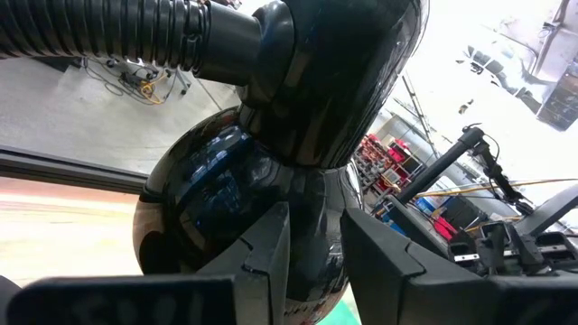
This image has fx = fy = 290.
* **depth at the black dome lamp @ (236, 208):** 4.2 inches
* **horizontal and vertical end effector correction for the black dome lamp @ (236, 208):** 1.2 inches left; 0.2 inches up
